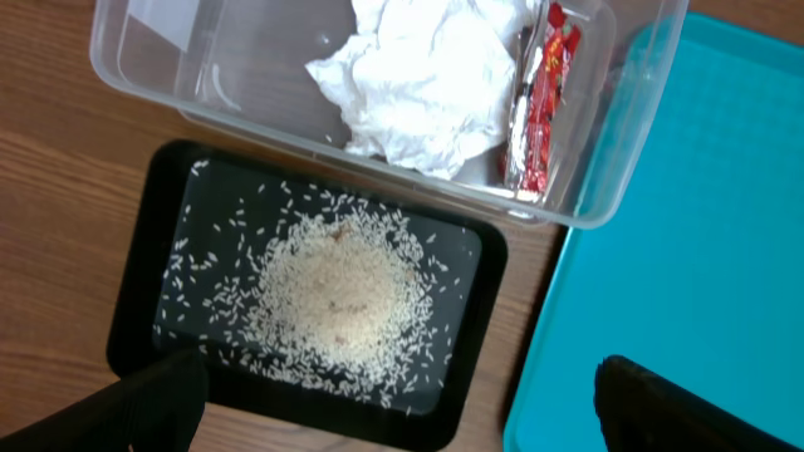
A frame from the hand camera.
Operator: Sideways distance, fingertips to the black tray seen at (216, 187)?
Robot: 15.1 centimeters to the left.
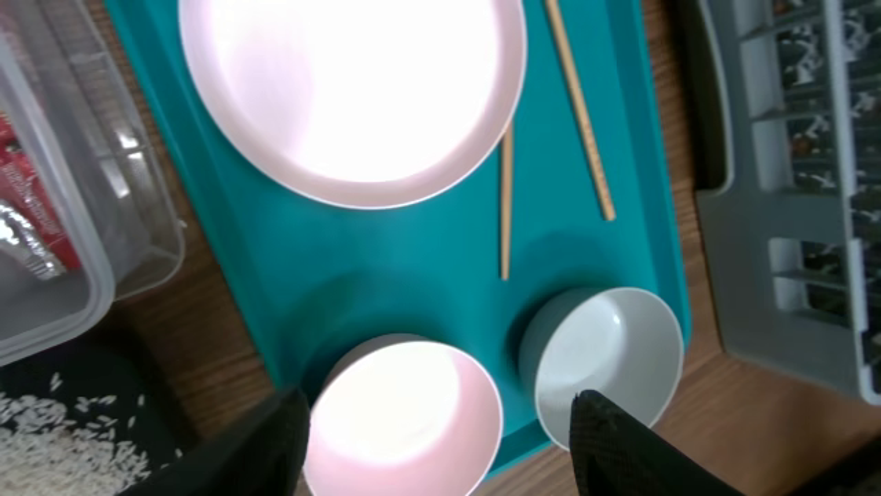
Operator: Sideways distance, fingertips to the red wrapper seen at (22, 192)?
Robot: 17.9 centimeters to the left.
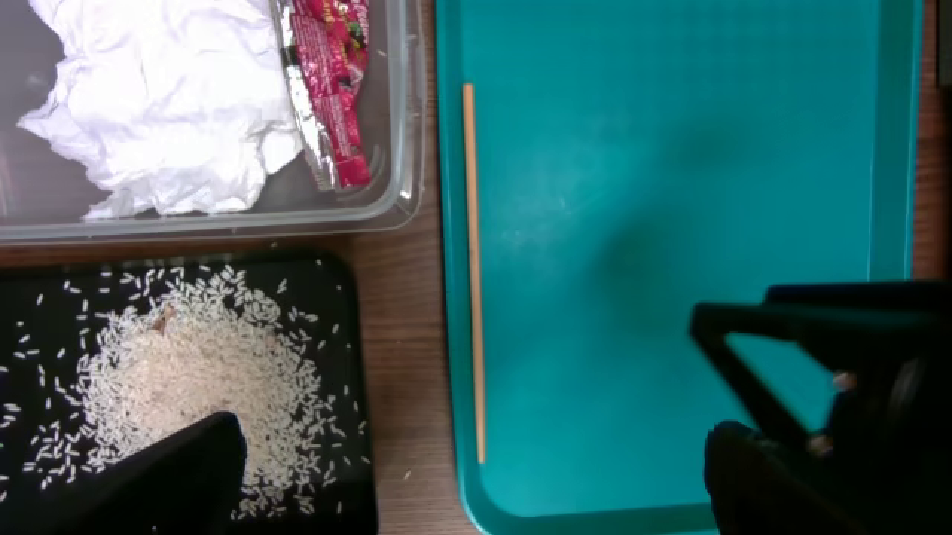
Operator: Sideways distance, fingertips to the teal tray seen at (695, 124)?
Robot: 14.0 centimeters to the right.
